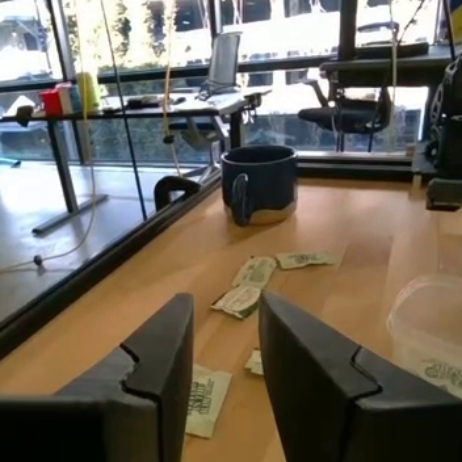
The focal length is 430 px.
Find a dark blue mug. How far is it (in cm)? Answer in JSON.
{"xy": [259, 166], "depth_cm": 54.7}
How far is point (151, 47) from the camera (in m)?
3.387
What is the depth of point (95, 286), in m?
0.474
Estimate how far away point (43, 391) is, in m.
0.331
